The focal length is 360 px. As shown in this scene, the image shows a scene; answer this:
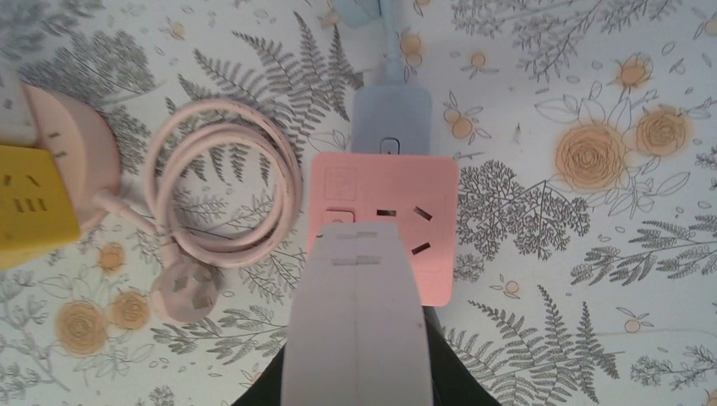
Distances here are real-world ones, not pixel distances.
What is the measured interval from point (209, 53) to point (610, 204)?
10.67 inches

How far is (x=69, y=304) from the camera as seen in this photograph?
0.837 ft

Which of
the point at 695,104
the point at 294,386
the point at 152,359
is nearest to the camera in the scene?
the point at 294,386

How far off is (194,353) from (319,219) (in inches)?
6.64

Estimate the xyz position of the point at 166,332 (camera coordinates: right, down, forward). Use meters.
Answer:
(-0.133, 0.087, 0.248)

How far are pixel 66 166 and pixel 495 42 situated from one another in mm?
273

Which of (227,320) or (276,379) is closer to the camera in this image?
(276,379)

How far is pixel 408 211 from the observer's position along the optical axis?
142 mm

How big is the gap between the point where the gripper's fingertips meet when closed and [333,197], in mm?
64

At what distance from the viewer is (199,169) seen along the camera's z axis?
242 millimetres

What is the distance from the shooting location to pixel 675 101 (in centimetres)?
21.1

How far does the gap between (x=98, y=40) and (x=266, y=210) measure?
167mm

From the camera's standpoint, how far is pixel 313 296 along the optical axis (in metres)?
0.061

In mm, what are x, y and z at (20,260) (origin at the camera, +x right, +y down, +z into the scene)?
(-204, 33, 216)

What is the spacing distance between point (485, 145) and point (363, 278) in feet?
0.601

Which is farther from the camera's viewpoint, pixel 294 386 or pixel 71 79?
pixel 71 79

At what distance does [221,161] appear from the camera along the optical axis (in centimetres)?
24.1

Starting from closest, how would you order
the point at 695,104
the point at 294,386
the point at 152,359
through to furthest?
the point at 294,386 < the point at 695,104 < the point at 152,359

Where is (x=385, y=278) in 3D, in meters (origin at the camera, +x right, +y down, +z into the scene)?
(0.004, 0.013, 0.064)

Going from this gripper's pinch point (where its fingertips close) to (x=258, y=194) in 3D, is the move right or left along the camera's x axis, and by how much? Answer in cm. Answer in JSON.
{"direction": "left", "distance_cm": 6.9}

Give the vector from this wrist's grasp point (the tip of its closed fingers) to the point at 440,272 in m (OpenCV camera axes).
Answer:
(0.030, -0.008, 0.046)

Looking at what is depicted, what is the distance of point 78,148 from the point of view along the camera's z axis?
0.220 m

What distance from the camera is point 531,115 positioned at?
0.219m

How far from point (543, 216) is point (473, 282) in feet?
0.191

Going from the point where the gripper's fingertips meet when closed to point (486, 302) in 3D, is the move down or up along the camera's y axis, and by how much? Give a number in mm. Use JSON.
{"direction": "down", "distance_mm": 26}

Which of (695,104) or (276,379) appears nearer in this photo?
(276,379)

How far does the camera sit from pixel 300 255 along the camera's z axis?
237mm
